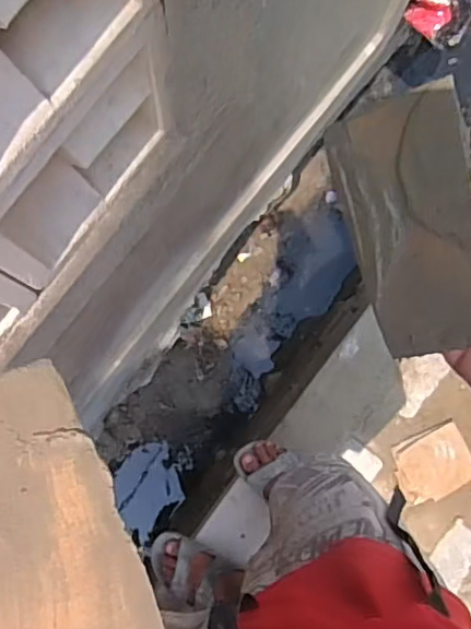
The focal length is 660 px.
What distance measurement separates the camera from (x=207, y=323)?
5.556ft

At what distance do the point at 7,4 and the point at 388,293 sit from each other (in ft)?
0.730

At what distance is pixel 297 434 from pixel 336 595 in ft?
2.866

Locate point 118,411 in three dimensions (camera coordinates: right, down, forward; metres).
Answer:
(-0.291, 0.242, 1.640)

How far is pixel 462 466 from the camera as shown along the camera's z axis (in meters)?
1.385

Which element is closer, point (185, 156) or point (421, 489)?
point (185, 156)

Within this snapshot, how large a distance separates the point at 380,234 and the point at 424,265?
1.01 inches

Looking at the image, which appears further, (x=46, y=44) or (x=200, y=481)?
(x=200, y=481)

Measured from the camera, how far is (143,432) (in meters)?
1.647

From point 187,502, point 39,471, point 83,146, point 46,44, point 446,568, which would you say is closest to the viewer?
point 39,471

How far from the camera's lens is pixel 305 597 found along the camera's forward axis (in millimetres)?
525

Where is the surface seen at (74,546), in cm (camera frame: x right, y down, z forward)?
(-7.1, 10.3, 28.8)

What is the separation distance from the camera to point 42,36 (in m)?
0.386

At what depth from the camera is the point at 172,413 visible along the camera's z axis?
65.44 inches

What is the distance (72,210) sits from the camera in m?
0.562

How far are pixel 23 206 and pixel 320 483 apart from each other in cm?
42.3

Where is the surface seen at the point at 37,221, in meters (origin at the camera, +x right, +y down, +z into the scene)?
(-0.160, -0.075, 0.541)

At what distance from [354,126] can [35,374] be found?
19.3cm

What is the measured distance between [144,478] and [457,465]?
29.45 inches

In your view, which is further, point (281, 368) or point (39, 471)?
point (281, 368)

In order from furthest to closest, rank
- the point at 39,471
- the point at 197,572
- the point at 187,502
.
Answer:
the point at 187,502 → the point at 197,572 → the point at 39,471

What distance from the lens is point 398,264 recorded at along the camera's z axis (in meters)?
0.313

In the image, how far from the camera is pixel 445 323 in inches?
12.10
